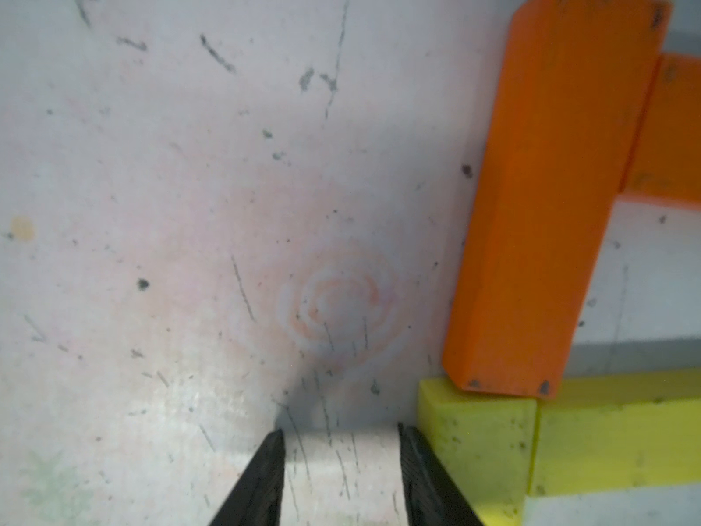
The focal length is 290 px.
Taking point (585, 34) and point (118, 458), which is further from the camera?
point (118, 458)

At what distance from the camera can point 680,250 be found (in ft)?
0.30

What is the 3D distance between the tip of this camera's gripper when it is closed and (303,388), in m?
0.02

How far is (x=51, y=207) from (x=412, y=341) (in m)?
0.11

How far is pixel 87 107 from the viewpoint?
73mm

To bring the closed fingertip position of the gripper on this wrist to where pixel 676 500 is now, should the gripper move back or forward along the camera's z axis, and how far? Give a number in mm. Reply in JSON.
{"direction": "forward", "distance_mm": 20}

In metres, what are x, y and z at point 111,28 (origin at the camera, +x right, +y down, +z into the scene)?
(-0.058, -0.053, 0.071)

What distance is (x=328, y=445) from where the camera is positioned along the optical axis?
9.7cm

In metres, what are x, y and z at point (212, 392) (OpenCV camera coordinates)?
(-0.044, 0.038, 0.090)

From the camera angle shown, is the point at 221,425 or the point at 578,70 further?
the point at 221,425

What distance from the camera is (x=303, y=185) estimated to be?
0.267 ft

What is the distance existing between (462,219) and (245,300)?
6.7cm

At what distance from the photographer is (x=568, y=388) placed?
0.306 ft

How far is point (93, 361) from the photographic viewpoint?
3.33 inches

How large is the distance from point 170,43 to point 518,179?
90 millimetres

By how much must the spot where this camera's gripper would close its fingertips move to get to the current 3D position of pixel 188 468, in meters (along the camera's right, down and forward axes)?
(-0.050, 0.010, 0.001)

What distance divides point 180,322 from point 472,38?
0.11m

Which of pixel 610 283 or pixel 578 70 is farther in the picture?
pixel 610 283

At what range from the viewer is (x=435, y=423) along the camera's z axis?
8.5 cm

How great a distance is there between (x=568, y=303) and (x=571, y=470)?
0.162ft

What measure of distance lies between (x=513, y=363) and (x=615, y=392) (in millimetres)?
38

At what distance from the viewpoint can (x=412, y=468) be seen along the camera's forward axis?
0.08 meters

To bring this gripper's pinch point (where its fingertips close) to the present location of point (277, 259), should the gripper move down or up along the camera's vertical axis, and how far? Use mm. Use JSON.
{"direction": "up", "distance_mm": 54}

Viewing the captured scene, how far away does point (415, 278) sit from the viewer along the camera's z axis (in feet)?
0.29

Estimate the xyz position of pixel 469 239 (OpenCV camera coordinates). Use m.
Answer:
(0.033, -0.006, 0.085)
